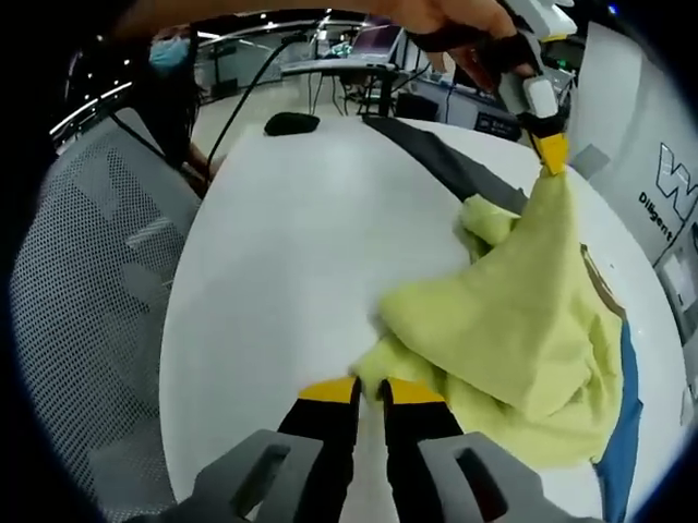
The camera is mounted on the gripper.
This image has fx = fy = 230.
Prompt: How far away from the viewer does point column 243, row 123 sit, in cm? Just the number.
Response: 236.3

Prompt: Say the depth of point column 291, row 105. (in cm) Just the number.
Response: 283.2

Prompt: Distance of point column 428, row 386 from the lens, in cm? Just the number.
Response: 12.0

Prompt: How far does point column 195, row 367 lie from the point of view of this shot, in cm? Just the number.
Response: 11.1

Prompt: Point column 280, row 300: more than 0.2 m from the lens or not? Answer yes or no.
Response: no

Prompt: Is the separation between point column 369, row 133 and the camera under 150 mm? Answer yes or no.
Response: no

